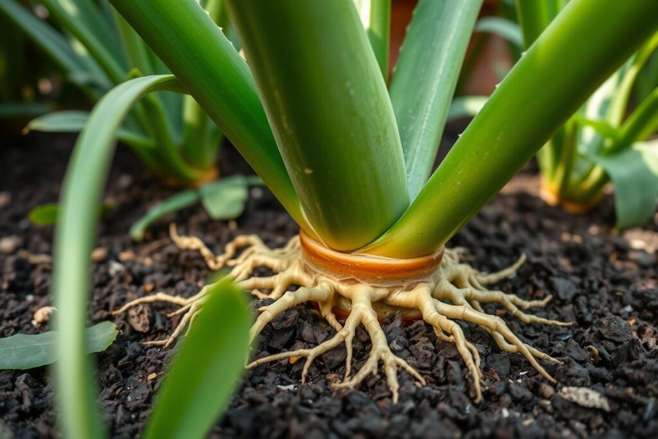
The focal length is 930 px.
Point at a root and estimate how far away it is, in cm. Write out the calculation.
Position in the image: (363, 306)
Opposite edges: (116, 310), (567, 323)
Size in pixels = √((567 − 116)² + (323 − 310)²) = 451 px
True size ≈ 23.6 cm
Distance = focal length × true size ÷ size in pixels = 930 × 23.6 ÷ 451 = 48.7 cm
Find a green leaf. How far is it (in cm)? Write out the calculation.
Position in the image: (79, 125)
Opposite edges: (33, 119), (151, 140)
Size in pixels = √((151 − 33)² + (140 − 119)²) = 120 px
True size ≈ 8.4 cm
Distance = focal length × true size ÷ size in pixels = 930 × 8.4 ÷ 120 = 65.1 cm
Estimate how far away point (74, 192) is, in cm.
35.6
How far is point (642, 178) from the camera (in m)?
0.62
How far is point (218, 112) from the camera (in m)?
0.45
